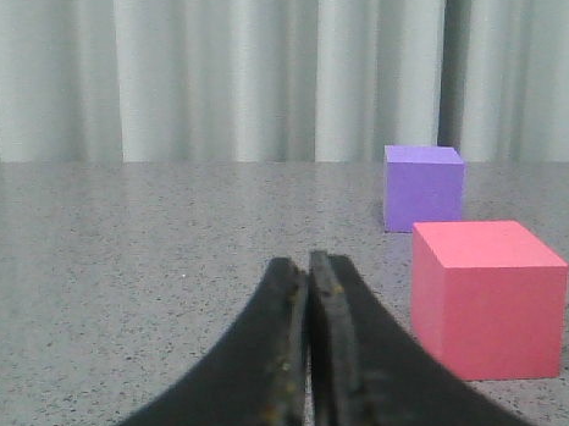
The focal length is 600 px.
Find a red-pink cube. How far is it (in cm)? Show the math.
Pixel: (489, 285)
Endpoints: (489, 221), (489, 379)
Size in pixels = 379 - 221 = 158 px
True size ≈ 8.2 cm
Distance = focal length * true size / size in pixels = 600 * 8.2 / 158 = 31.1 cm
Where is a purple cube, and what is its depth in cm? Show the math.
Pixel: (425, 175)
Endpoints: (386, 188), (462, 189)
Size in pixels = sqrt((462 - 386)^2 + (189 - 188)^2) = 76 px
True size ≈ 6.0 cm
Distance = focal length * true size / size in pixels = 600 * 6.0 / 76 = 47.4 cm
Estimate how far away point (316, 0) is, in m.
0.693
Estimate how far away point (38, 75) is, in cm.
70.3
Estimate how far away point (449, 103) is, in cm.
72.9
